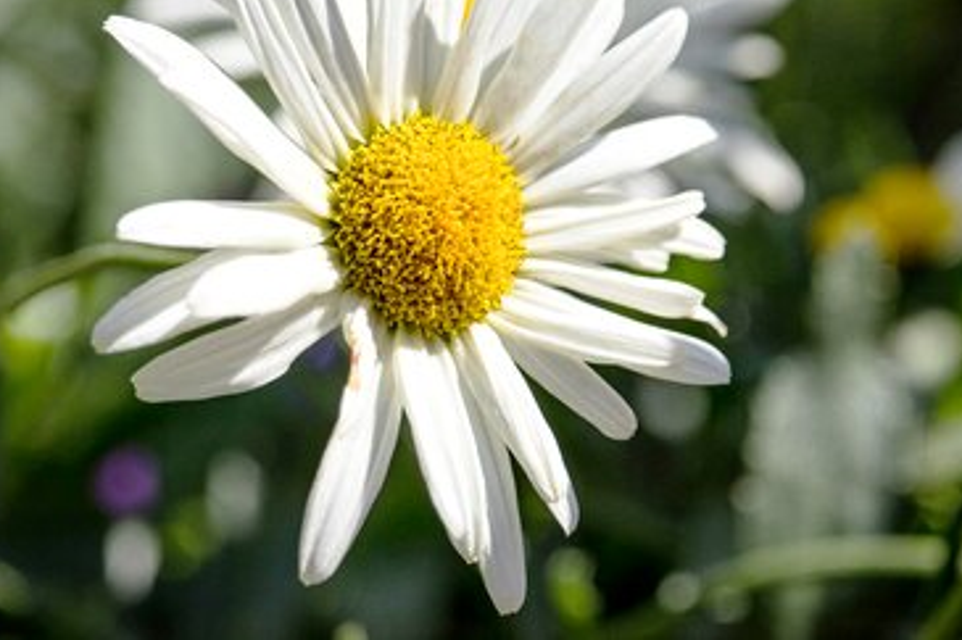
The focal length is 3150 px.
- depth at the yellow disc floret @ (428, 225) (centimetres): 33.3
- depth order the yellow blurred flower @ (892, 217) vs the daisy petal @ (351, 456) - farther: yellow blurred flower
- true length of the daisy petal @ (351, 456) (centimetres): 2.7
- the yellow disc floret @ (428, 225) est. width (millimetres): 20
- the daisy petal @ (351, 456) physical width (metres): 0.006
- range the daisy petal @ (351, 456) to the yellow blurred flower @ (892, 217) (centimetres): 19.5
